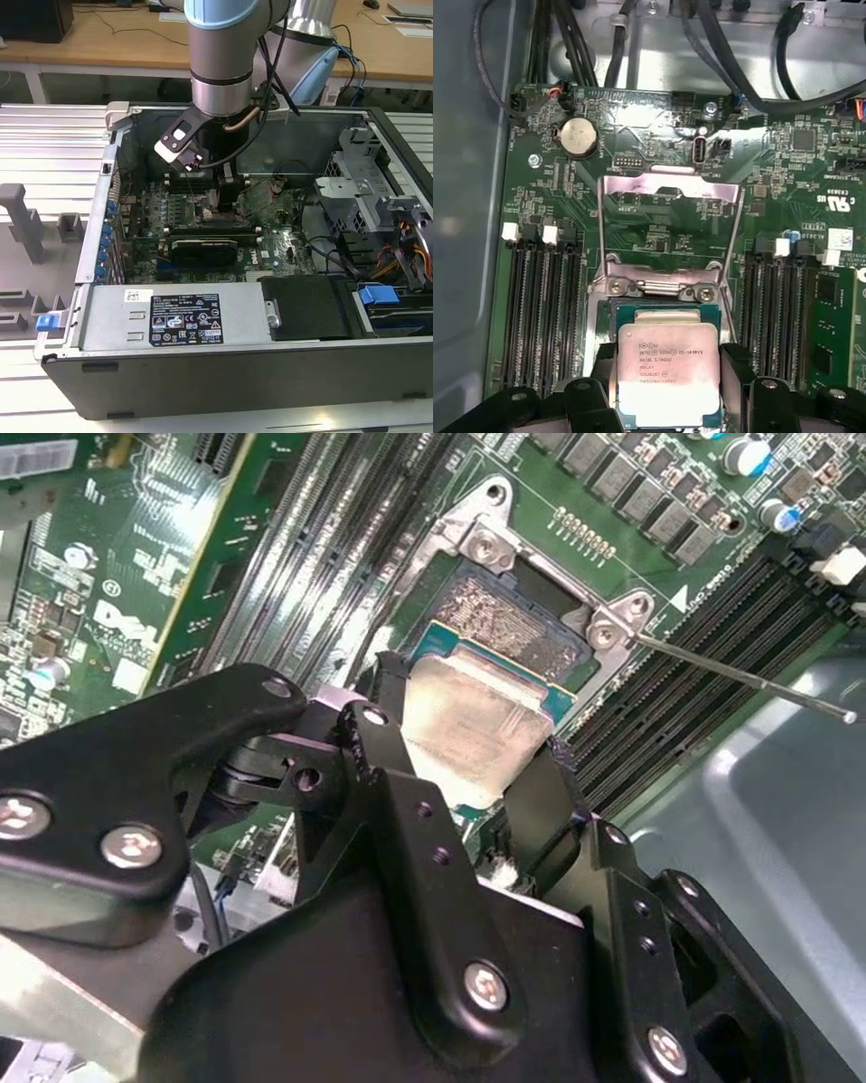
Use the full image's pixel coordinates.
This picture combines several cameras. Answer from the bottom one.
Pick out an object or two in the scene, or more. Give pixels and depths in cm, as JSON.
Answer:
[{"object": "cpu", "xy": [467, 717], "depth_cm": 14.3}, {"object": "thin metal rod", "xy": [737, 677], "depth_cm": 12.7}]

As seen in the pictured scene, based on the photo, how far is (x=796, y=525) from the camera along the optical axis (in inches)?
5.83

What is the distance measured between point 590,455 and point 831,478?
6.8 centimetres

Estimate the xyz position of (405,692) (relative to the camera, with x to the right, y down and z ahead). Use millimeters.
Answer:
(-6, -16, 138)

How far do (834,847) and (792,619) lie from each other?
70 mm

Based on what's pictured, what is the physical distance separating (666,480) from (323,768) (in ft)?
0.401

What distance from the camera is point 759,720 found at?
187 millimetres

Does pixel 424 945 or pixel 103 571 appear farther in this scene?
pixel 103 571

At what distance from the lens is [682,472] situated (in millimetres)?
145

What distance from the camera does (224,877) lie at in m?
0.228

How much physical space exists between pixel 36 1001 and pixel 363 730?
0.066m

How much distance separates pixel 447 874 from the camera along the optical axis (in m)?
0.075

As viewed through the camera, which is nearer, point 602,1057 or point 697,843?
point 602,1057

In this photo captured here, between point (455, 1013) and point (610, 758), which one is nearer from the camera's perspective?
point (455, 1013)

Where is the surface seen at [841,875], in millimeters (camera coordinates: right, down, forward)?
(111, 33, 143)

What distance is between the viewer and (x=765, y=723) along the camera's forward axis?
7.32 inches

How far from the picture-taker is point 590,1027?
0.240 feet

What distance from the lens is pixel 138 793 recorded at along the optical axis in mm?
66
